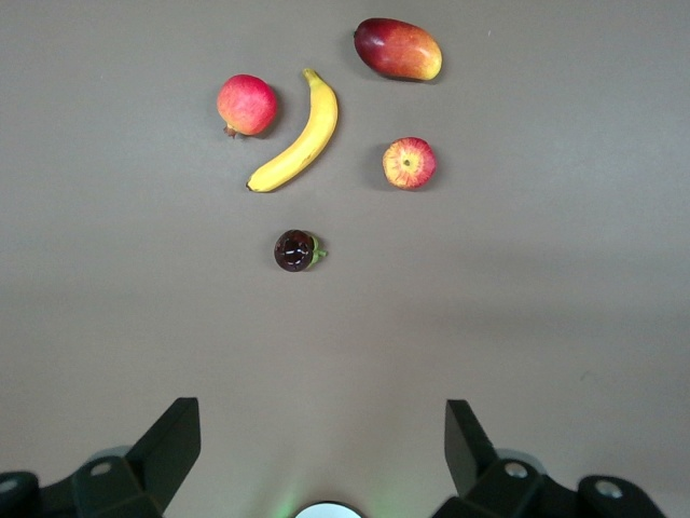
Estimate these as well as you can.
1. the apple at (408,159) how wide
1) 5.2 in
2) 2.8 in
2
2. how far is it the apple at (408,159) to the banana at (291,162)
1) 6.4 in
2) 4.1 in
1
